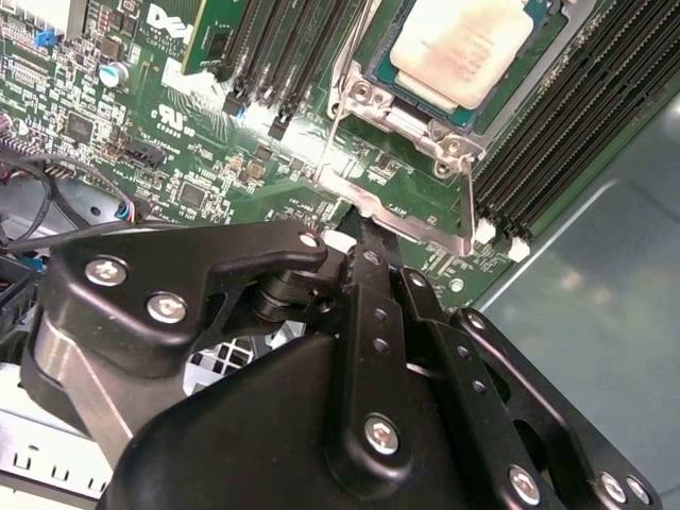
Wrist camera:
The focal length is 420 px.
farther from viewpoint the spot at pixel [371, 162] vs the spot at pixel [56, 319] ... The spot at pixel [371, 162].
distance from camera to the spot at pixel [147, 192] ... 21.3 centimetres.
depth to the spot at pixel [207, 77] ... 16.2 centimetres.
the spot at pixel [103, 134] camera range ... 19.7 centimetres.
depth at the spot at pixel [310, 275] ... 11.0 centimetres.
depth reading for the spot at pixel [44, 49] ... 17.7 centimetres.
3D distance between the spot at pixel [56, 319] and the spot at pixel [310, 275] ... 5.7 centimetres.
